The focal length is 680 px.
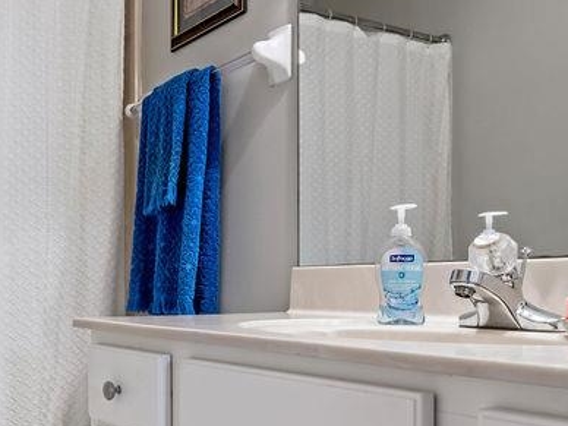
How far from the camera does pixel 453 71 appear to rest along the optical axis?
53.1 inches

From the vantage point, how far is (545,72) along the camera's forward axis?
122 cm

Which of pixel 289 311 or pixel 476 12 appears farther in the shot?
pixel 289 311

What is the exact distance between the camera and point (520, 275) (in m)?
1.15

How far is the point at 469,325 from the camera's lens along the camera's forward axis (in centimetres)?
113

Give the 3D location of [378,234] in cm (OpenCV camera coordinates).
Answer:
(17, 5, 145)

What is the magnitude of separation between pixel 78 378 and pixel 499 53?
1.40m

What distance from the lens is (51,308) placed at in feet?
6.30

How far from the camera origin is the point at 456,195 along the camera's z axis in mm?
1321

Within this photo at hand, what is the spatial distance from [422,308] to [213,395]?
52 cm

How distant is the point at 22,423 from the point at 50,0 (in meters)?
1.28

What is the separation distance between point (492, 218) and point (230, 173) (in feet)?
2.34

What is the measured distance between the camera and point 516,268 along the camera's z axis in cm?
114

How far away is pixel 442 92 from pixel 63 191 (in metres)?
1.12

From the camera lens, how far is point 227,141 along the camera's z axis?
1.78m

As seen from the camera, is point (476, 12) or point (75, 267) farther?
point (75, 267)

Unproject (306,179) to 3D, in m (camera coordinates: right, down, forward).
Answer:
(0.04, -0.07, 1.59)

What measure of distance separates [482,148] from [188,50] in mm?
955

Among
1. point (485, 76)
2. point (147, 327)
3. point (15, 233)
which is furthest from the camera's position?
point (15, 233)

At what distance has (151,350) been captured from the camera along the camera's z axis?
1.05 meters

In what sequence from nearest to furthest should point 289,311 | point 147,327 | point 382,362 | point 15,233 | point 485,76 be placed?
point 382,362 < point 147,327 < point 485,76 < point 289,311 < point 15,233

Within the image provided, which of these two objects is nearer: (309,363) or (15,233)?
(309,363)

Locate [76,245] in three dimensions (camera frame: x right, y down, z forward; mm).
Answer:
(-630, 95, 1995)
